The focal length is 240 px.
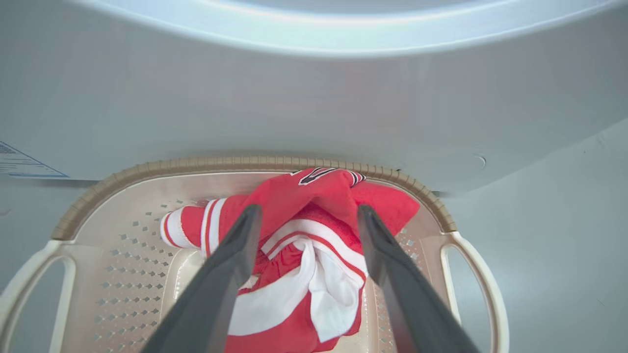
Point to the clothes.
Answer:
[314,191]

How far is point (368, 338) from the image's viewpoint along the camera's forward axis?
0.676 ft

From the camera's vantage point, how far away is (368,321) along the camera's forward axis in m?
0.214

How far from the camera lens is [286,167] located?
0.189 meters

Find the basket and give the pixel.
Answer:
(245, 163)
